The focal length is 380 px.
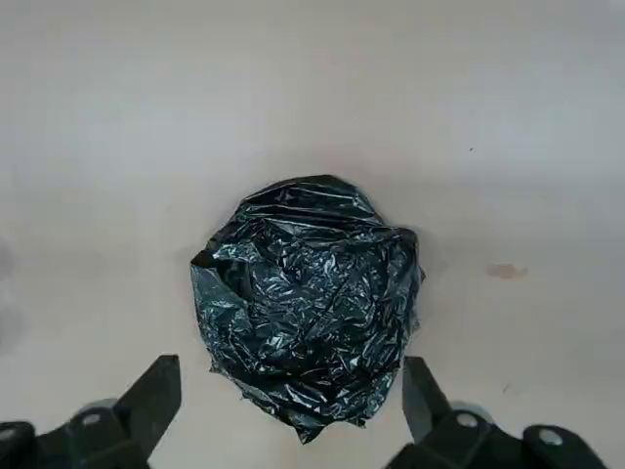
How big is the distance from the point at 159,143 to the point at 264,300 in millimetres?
274

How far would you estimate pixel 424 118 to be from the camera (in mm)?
533

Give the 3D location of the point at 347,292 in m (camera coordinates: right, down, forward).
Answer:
(0.049, 0.079, 0.571)

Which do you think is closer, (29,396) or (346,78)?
(346,78)

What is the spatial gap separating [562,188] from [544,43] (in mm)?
203

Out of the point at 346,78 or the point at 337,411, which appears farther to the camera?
the point at 337,411

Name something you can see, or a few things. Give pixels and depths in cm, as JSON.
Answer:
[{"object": "black bag", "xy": [308, 303], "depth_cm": 57.5}]

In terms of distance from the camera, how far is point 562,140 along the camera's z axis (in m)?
0.541

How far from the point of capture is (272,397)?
0.561 metres

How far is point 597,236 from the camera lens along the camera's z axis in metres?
0.573

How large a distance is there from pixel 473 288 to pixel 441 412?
0.529 meters

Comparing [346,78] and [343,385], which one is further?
[343,385]

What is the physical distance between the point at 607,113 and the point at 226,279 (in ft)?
1.946

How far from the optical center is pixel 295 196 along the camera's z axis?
0.523 m

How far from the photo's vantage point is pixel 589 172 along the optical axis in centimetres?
55.2

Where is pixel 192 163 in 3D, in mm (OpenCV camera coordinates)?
(-174, -110, 544)

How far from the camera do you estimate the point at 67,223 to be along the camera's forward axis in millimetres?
563

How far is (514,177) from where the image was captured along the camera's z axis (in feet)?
1.813
